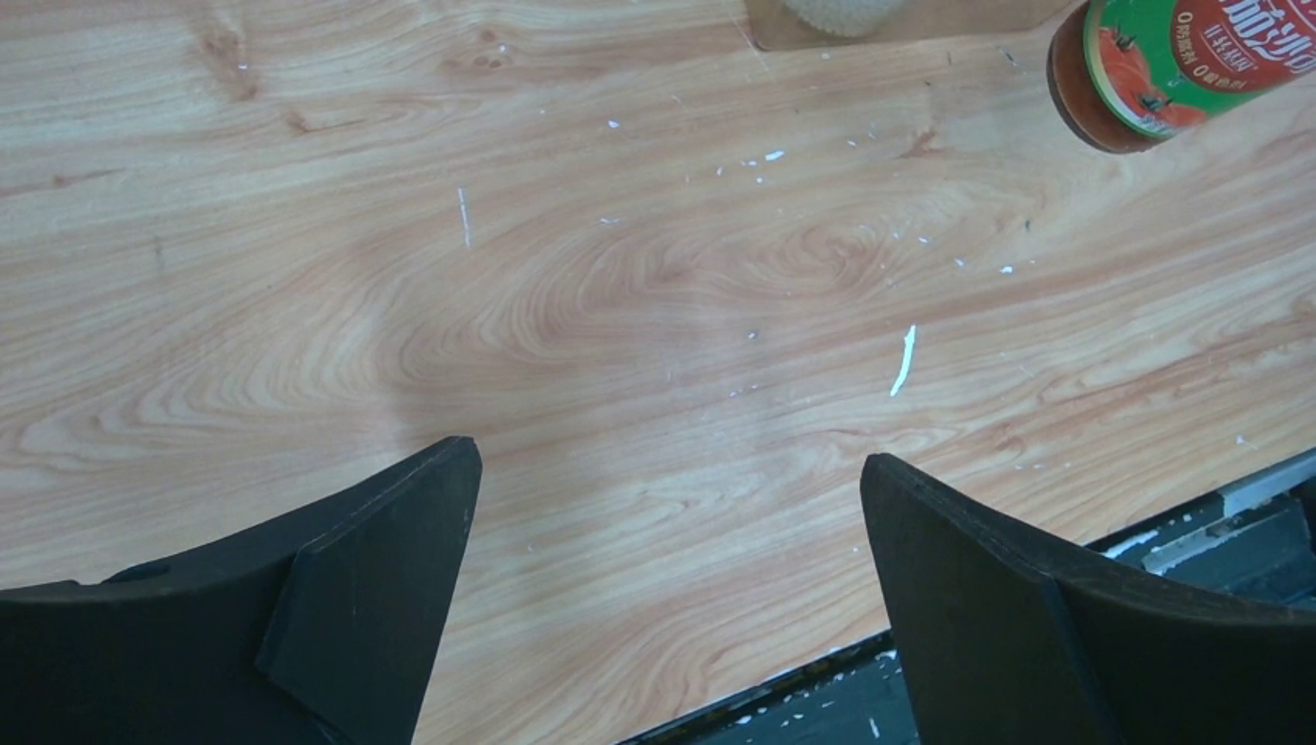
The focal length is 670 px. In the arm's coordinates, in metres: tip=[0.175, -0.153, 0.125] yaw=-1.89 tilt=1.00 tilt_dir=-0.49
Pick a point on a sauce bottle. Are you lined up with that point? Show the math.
Sauce bottle: at (1172, 61)
Going straight down, the gripper lands at: (593, 456)
Gap right in the picture ~ 0.149 m
Gap up in the picture ~ 0.119 m
Picture right, in the arm's axes = (cos(yaw), sin(yaw)) = (cos(-1.89), sin(-1.89)) = (-0.314, -0.949)
Picture up, in the arm's axes = (-sin(yaw), cos(yaw)) = (0.949, -0.314)
Move = gap right * picture right + gap up * picture up = 0.149 * (-0.314, -0.949) + 0.119 * (0.949, -0.314) = (0.066, -0.179) m
New position = tip + move = (0.175, -0.153) + (0.066, -0.179) = (0.241, -0.332) m
Distance to move = sqrt(0.066**2 + (-0.179)**2) = 0.191 m
Lined up (within 0.02 m)? 0.191 >= 0.02, so no
